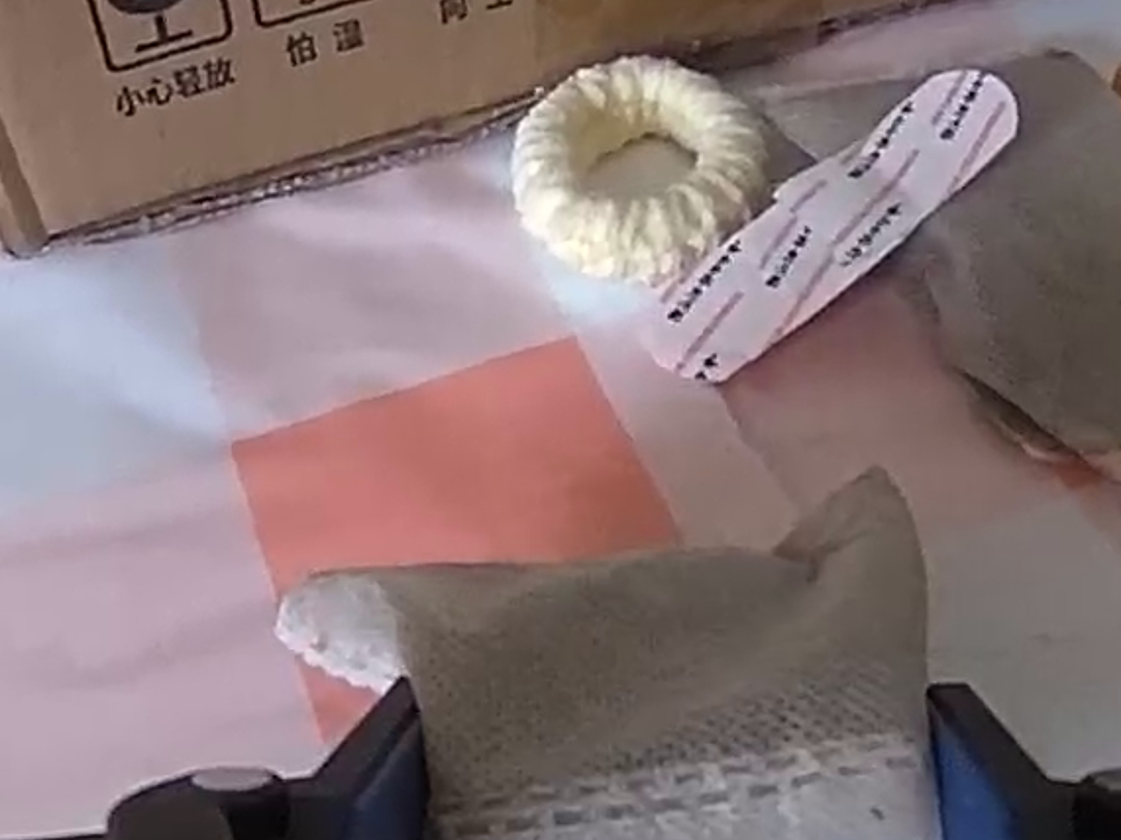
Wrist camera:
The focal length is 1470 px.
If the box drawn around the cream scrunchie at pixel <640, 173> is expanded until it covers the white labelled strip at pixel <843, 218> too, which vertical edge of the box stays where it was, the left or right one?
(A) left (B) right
(A)
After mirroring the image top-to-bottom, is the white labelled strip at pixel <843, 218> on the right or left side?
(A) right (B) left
(A)
